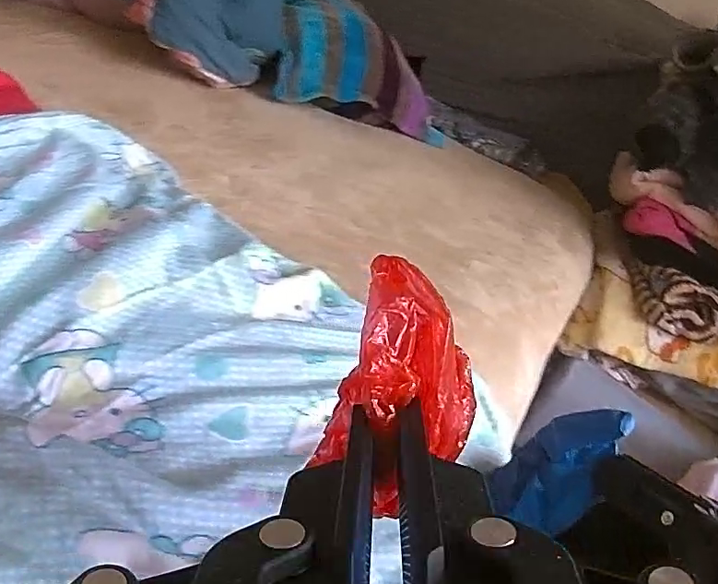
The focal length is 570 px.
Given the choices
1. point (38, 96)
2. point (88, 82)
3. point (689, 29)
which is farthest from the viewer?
point (689, 29)

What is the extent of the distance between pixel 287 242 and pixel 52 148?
27.7 cm

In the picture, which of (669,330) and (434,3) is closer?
(669,330)

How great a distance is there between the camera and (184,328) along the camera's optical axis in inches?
15.54

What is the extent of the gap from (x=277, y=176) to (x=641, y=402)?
79.7cm

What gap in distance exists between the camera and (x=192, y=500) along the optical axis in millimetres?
281

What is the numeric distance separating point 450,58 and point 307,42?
0.611 metres

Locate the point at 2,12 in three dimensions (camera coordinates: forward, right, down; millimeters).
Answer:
(1072, -887, -684)

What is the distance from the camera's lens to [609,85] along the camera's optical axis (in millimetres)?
1388

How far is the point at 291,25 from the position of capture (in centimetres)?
110.6

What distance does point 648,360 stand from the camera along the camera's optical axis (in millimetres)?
983

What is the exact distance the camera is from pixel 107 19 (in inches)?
46.01

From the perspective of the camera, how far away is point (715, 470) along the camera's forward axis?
2.494 ft

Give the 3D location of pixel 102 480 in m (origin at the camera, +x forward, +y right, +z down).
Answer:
(0.264, -0.134, 0.098)

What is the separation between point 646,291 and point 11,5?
1.660m

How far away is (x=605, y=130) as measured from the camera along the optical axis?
1.429m

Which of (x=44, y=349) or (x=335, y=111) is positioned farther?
(x=335, y=111)

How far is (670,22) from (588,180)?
58.3 centimetres

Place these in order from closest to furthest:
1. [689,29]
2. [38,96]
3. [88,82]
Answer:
[38,96], [88,82], [689,29]

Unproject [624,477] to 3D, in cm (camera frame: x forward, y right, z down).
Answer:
(20.3, 10.7, 7.5)

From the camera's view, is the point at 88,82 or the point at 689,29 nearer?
the point at 88,82

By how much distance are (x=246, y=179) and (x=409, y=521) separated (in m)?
0.686

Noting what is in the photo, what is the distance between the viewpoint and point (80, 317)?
1.169 ft
